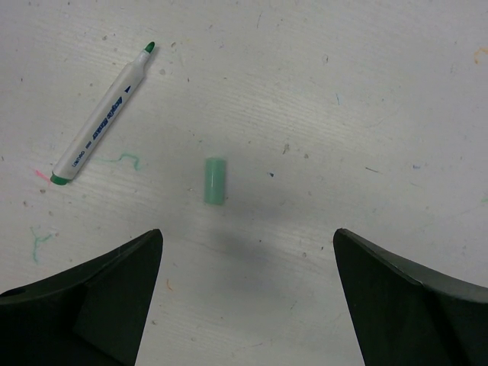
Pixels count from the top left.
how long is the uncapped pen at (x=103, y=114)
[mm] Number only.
111
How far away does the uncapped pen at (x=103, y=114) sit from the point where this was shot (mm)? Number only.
191
